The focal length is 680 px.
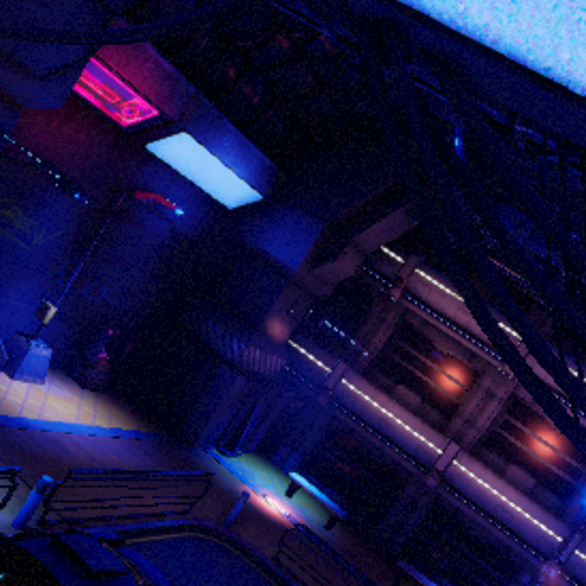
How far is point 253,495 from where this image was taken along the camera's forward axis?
21059mm

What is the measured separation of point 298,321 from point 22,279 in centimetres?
907

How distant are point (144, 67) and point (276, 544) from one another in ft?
39.9

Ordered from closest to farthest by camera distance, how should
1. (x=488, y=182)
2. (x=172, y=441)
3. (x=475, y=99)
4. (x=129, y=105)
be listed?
(x=475, y=99)
(x=488, y=182)
(x=129, y=105)
(x=172, y=441)

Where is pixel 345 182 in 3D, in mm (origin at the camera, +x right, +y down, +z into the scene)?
(1784, -3255, 22629)

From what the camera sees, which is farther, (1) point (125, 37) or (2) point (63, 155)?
(2) point (63, 155)

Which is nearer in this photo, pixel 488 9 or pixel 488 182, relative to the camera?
pixel 488 9

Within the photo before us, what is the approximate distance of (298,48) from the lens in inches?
776

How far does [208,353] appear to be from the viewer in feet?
75.7

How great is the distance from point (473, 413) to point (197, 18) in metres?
19.4

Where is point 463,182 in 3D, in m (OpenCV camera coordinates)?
(1.24, -0.76, 5.04)

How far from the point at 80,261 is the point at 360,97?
8.71 m

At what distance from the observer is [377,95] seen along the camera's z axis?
534 centimetres

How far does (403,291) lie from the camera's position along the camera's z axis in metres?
24.7

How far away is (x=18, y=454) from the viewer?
15.2m

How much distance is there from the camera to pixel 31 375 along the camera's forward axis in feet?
64.0

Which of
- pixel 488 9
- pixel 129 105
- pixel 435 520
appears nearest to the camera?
pixel 488 9

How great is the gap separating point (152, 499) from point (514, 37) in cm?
1457

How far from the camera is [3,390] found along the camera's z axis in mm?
18061

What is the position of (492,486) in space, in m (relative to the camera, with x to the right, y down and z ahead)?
(6.63, 6.39, 21.31)

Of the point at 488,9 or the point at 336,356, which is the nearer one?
the point at 488,9

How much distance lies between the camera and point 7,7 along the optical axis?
12.1m

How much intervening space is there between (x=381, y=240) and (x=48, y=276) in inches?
404
